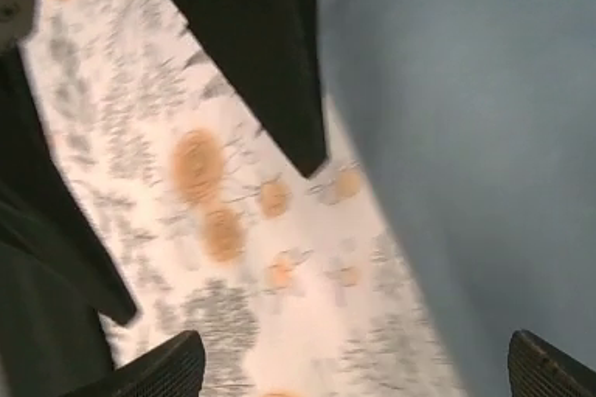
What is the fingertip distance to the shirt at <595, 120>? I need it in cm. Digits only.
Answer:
12.8
